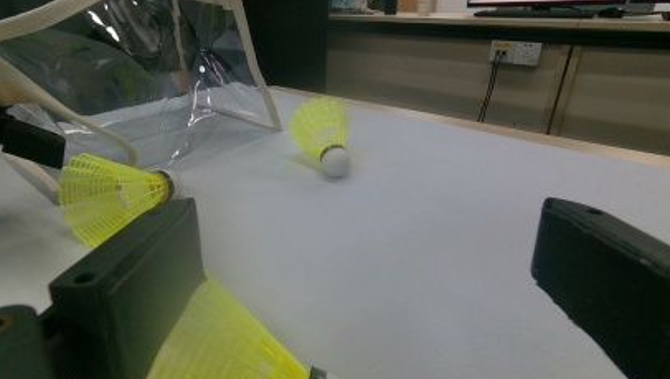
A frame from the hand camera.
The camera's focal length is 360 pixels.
Prompt: Do you think point column 527, row 46 or point column 233, row 122 is closer to the camera?
Response: point column 233, row 122

Prompt: how much deeper in the frame is point column 137, row 42 than point column 25, row 55
(in millimeters) Number only.
Response: 59

Prompt: How far is point column 137, row 332 from me, looking through this camera? (in millimeters) Number only.
Response: 62

Prompt: Tell me how far into the scene point column 134, row 356 sits, measured from the camera. (in millimeters) Number only.
Response: 60

Prompt: Let me know the depth of point column 254, row 180. (in millimeters) Number only.
Response: 333

Prompt: Q: distance between point column 137, row 42 and point column 137, row 332? (in millimeters) Number only.
Response: 325

Prompt: Find the distance between point column 233, row 122 and point column 527, row 46. (in millimeters) Number only.
Response: 1261

